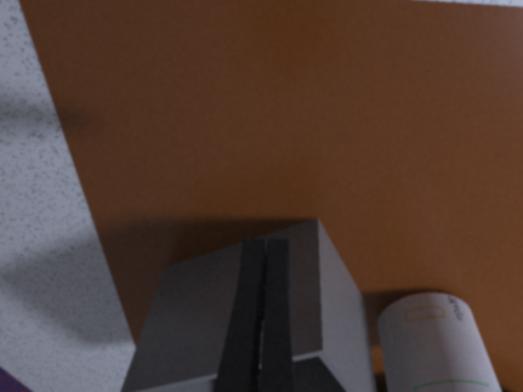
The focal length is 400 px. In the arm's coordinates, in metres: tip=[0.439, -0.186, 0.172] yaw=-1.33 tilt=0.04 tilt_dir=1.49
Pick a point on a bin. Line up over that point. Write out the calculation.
Bin: pixel (202, 327)
Spot straight below the gripper: (278, 137)
Gap right in the image ≈ -0.041 m
Gap up in the image ≈ -0.083 m
Image right, in the arm's axes = (cos(yaw), sin(yaw)) = (cos(-1.33), sin(-1.33)) = (0.238, -0.971)
Image up, in the arm's axes = (-sin(yaw), cos(yaw)) = (0.971, 0.238)
Move = gap right × image right + gap up × image up = -0.041 × (0.238, -0.971) + (-0.083) × (0.971, 0.238) = (-0.090, 0.020) m
Target = tip + move = (0.439, -0.186) + (-0.090, 0.020) = (0.349, -0.166) m
Distance to move = √((-0.090)² + 0.020²) = 0.092 m
Lined up already (within 0.02 m)? 0.092 ≥ 0.02, so no
